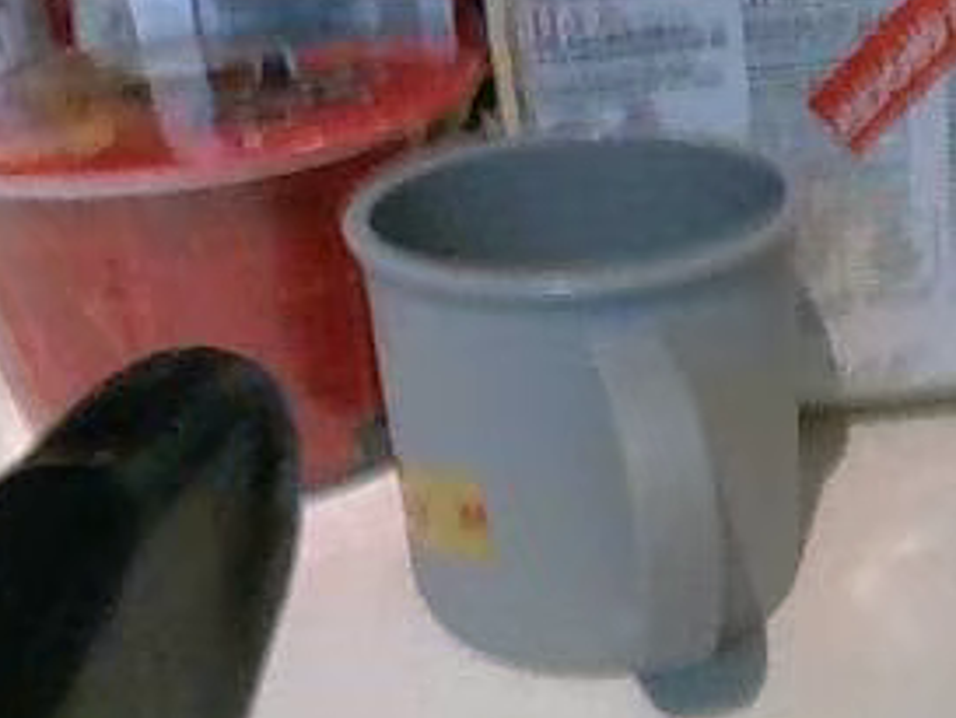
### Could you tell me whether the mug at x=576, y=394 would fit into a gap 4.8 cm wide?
nope

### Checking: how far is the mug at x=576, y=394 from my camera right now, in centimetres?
The mug at x=576, y=394 lies at roughly 23 cm from the camera.

